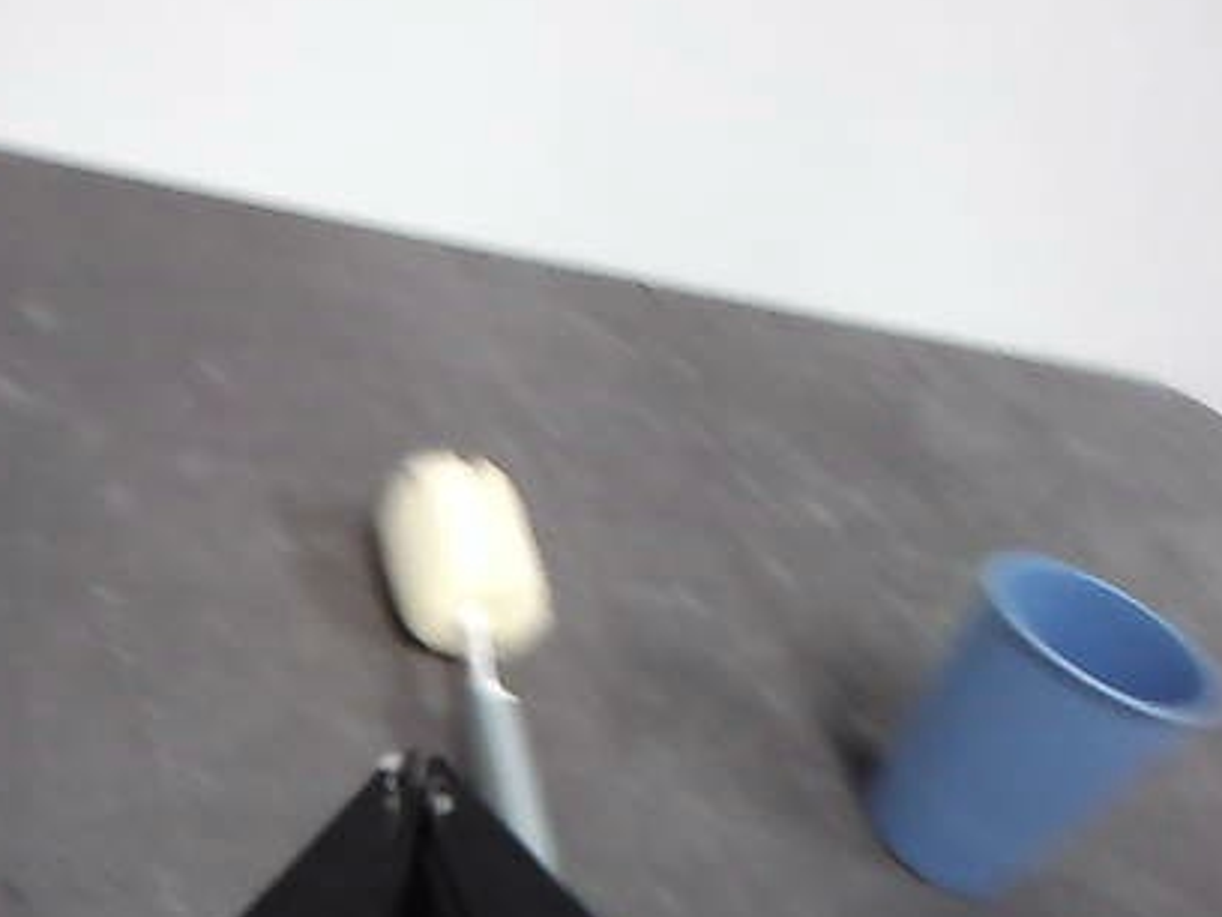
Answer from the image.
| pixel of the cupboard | Cupboard not found. |
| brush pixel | (474, 597) |
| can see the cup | Yes. |
